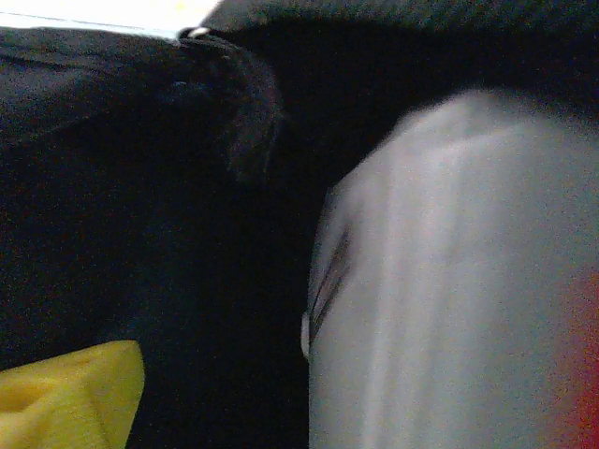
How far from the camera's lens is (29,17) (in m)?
0.450

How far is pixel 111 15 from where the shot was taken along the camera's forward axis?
1.548 feet

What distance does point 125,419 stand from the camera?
86 millimetres

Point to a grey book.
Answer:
(449,281)

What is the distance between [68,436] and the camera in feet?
0.218

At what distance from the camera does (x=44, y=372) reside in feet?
0.238
